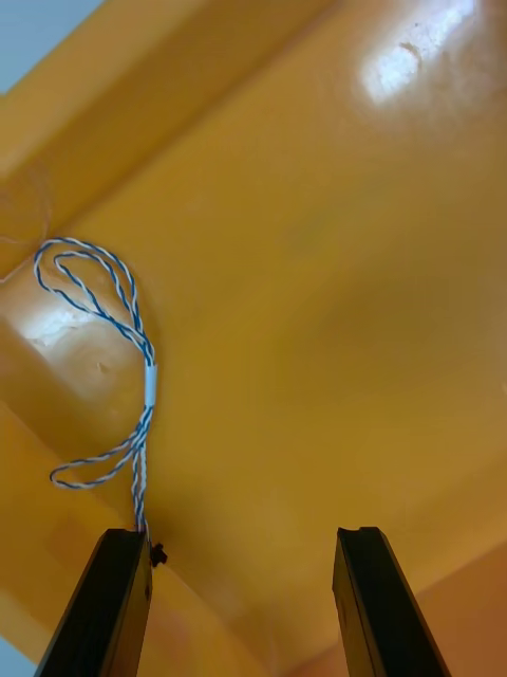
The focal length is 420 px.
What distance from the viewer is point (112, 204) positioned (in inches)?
6.99

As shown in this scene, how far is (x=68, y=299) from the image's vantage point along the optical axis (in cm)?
18.7

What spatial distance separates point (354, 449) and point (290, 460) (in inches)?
1.28

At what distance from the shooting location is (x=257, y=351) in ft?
0.64

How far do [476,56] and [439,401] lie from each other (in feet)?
0.49

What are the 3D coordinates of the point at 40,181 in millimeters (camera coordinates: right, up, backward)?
(-63, 48, -127)

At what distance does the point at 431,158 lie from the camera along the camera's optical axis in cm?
17.6

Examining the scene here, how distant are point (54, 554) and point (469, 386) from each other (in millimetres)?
203

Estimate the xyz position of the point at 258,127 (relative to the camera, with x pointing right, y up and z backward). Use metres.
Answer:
(0.006, 0.087, -0.172)

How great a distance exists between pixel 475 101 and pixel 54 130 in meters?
0.17

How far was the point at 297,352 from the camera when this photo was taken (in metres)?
0.20

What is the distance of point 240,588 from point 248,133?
23.1 cm

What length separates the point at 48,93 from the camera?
10.4 centimetres

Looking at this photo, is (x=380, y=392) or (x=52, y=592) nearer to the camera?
(x=52, y=592)

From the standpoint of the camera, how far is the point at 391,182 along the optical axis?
17.8cm

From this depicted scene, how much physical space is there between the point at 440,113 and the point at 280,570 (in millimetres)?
236

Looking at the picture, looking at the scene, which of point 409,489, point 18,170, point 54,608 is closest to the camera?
point 18,170

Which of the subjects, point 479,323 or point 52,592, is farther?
point 479,323

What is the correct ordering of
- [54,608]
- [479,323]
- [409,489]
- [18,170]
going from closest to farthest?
[18,170] < [54,608] < [479,323] < [409,489]

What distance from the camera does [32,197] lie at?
0.436 ft

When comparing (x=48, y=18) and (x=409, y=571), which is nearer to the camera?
(x=48, y=18)

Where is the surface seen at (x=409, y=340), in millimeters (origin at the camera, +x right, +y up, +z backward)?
(78, -1, -196)

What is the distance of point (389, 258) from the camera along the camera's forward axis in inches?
7.34
